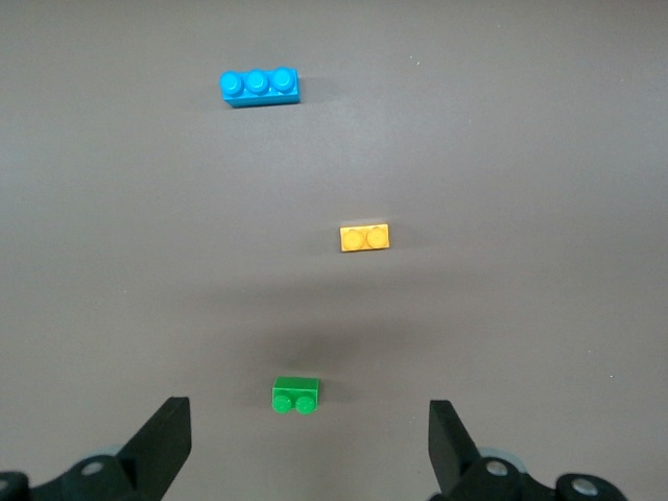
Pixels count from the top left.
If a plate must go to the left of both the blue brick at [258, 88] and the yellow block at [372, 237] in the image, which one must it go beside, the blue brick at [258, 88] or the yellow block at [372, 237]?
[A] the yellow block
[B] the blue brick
B
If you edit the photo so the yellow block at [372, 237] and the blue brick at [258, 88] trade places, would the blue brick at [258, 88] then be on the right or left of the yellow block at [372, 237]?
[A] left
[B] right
B
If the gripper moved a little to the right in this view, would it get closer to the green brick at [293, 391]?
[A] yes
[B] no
B
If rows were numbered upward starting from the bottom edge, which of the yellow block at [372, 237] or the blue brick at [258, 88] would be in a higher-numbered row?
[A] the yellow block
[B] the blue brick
B
